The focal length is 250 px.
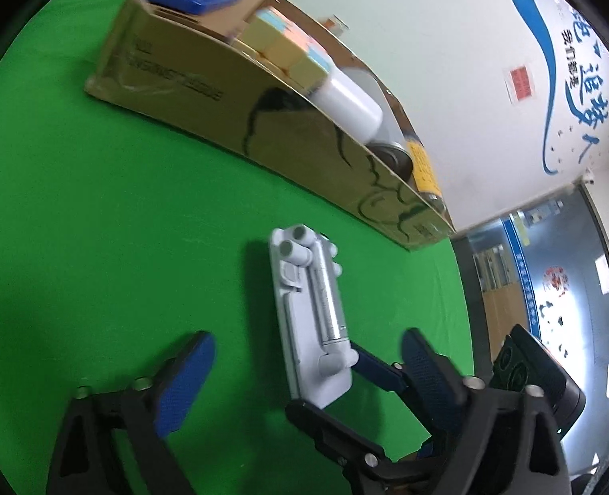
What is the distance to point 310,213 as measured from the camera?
0.672 ft

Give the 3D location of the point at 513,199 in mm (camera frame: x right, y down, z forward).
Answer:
(2076, -517, 1777)

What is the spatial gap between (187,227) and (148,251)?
0.027 m

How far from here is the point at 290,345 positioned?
119 mm

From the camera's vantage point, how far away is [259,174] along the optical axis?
17.9 cm

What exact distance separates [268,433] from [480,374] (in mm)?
2726

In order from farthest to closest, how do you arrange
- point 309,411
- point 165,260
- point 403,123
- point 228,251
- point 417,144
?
1. point 403,123
2. point 417,144
3. point 228,251
4. point 165,260
5. point 309,411

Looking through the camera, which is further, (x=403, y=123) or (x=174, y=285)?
(x=403, y=123)

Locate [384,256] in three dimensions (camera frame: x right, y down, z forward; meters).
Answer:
(0.093, 0.010, 0.274)

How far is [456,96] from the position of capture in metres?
0.936

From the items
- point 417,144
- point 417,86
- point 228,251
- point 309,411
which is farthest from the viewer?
point 417,86

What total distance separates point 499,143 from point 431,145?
22.88 inches

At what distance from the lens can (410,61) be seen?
796 millimetres

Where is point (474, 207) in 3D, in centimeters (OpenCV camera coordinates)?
(161.1, -40.7, 192.8)

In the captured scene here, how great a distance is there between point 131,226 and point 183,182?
0.143 ft

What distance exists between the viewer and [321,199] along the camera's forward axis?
0.224 meters

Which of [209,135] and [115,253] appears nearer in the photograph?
[115,253]

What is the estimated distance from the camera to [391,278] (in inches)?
10.53

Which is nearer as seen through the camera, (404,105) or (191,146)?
(191,146)

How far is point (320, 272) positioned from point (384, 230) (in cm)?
17.3

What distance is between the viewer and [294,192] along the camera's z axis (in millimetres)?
200

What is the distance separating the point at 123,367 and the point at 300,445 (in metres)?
0.111

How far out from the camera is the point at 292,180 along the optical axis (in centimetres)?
20.2
